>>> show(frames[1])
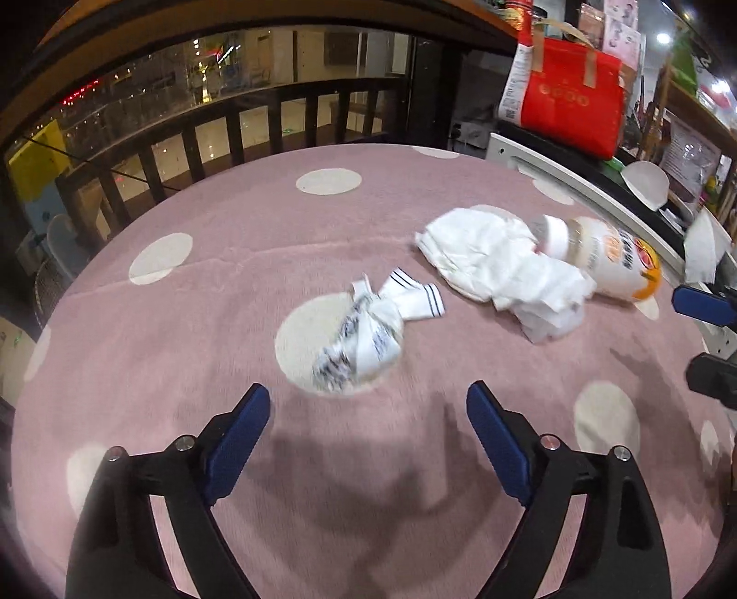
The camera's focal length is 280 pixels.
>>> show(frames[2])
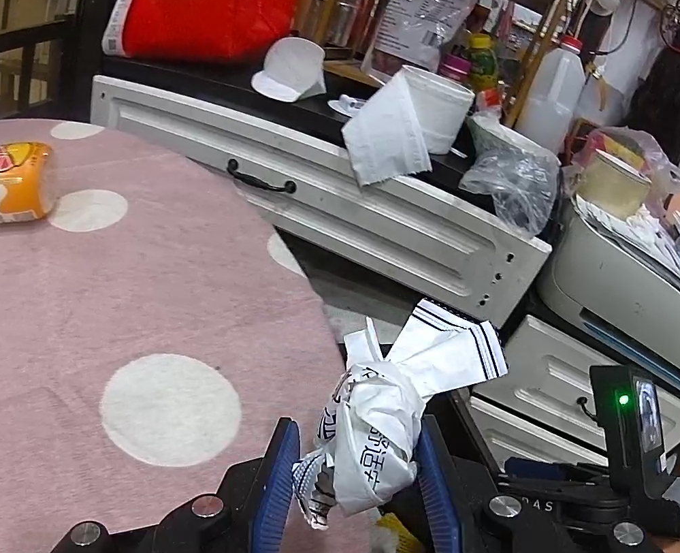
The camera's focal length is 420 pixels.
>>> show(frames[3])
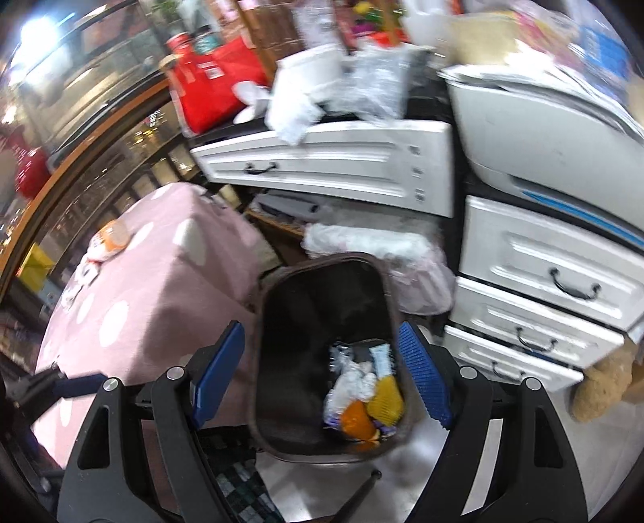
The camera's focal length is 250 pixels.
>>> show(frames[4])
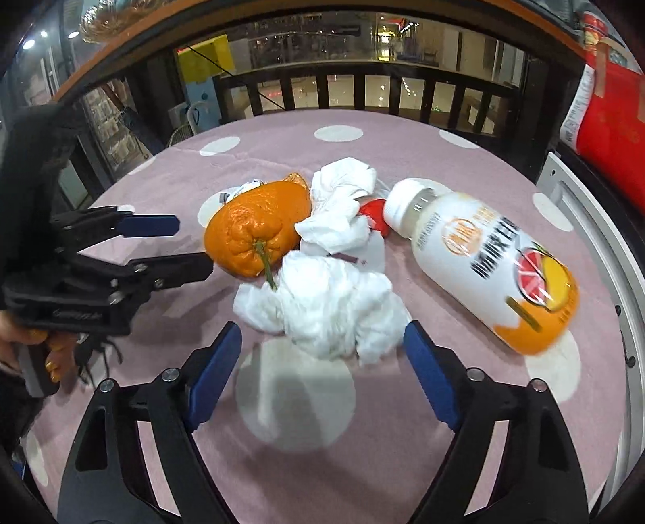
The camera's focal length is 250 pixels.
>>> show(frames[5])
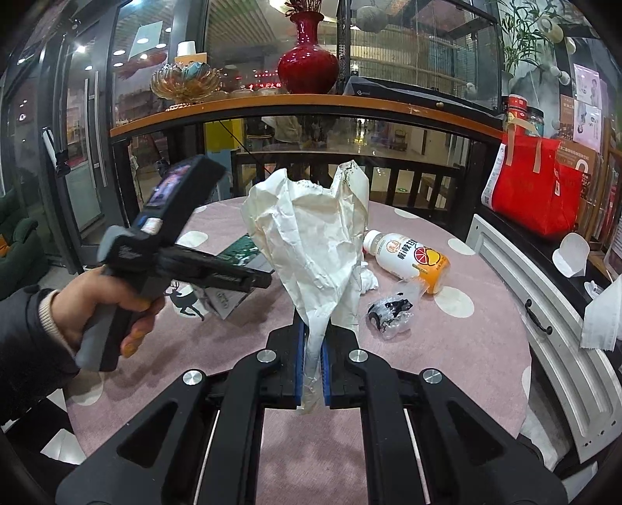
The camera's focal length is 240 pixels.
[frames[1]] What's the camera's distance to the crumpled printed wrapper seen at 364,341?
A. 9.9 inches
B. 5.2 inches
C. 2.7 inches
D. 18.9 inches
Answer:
B
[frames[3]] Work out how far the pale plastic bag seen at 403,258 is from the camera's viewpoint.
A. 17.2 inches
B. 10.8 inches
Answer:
A
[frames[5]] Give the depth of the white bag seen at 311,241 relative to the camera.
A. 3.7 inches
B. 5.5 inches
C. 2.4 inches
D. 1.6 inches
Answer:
A
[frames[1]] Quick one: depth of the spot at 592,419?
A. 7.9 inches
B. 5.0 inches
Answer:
B
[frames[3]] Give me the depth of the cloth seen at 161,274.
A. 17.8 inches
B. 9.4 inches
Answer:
B
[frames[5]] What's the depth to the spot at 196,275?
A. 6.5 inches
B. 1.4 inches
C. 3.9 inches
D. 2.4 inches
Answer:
A
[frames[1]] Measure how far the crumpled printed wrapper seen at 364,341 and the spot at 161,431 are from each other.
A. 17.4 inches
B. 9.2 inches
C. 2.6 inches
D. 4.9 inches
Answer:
D
